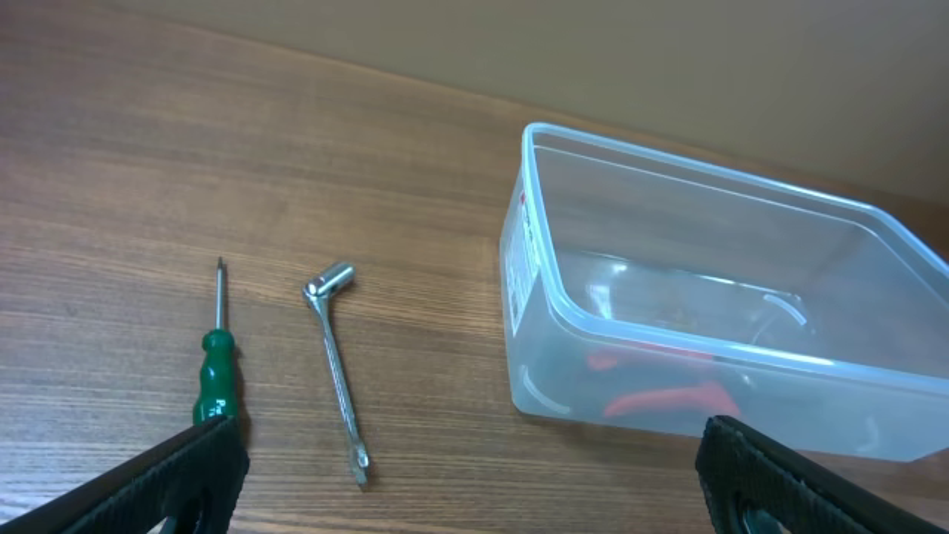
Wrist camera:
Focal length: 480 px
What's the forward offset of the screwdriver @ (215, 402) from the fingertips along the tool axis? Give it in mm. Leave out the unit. 100
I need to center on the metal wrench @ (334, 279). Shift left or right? left
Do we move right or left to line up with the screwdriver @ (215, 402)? left
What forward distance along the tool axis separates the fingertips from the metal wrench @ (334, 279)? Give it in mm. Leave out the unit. 197
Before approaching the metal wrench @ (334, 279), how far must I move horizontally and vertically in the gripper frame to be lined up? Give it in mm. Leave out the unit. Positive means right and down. -88, 67
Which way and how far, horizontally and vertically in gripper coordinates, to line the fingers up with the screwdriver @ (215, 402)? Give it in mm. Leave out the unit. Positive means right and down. -119, 81
